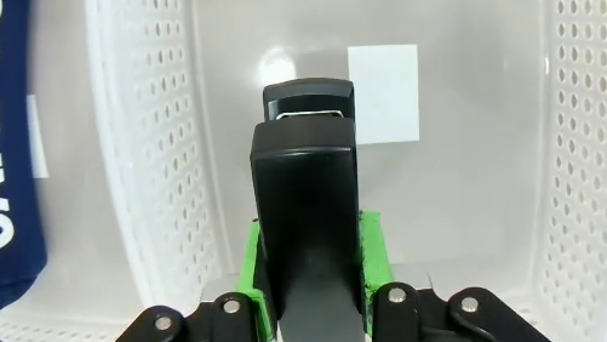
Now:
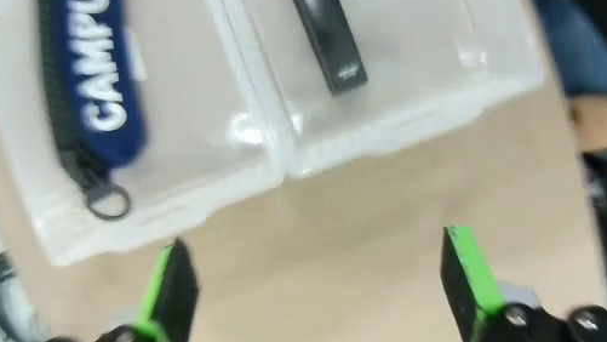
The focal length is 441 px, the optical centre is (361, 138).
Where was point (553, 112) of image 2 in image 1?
hidden
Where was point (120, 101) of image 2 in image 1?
[5, 210]
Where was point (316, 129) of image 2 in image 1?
hidden
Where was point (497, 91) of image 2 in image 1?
out of view
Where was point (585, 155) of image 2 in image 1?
hidden
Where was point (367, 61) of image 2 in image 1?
[368, 249]
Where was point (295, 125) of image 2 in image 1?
hidden
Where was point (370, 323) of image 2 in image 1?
out of view
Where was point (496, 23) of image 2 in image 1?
[576, 268]
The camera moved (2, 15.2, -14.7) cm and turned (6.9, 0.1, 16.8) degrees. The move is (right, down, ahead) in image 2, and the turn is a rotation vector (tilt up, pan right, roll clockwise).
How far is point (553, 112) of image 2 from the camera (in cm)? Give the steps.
In image 1: hidden, so can't triangulate
Depth ~ 40.7 cm
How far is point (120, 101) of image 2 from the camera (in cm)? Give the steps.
In image 1: (5, 210)
Lens distortion: too large to triangulate
Depth ~ 32.9 cm
